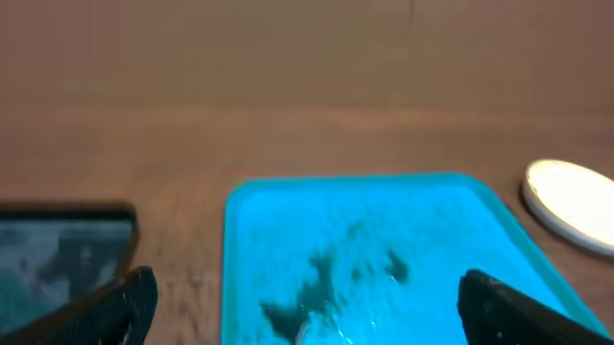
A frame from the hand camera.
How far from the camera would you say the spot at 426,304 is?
0.355m.
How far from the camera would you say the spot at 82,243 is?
0.363m.
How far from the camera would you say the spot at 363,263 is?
0.386m.
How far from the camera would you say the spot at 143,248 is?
0.373m.
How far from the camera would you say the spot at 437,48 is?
0.618m.
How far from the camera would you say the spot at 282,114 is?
0.623m.
